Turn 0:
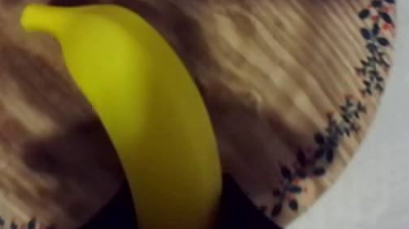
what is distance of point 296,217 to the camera approx. 0.160m
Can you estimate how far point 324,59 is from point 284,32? approx. 0.024m
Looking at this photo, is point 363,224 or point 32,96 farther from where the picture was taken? point 363,224
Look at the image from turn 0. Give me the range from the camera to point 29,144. approx. 0.139m
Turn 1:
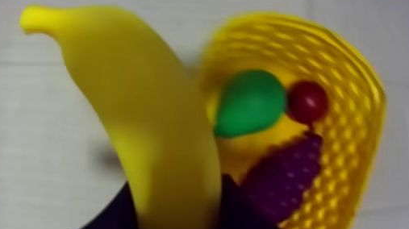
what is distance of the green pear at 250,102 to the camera approx. 0.284m
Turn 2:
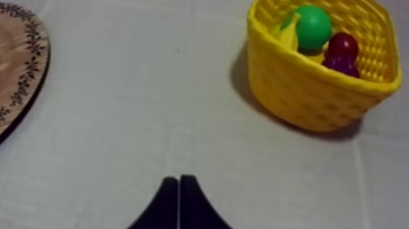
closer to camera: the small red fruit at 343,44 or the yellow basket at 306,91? the yellow basket
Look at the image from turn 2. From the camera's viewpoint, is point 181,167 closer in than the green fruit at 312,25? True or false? true
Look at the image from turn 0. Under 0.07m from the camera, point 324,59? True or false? false
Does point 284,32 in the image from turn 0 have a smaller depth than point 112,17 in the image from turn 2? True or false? true
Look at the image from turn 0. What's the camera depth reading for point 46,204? approx. 0.145m
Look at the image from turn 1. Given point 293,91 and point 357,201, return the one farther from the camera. point 293,91
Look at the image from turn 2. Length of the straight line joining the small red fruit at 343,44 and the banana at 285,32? approx. 0.088m
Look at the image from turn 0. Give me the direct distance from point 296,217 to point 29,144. approx. 0.145m
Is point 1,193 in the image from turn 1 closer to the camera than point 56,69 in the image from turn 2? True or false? true
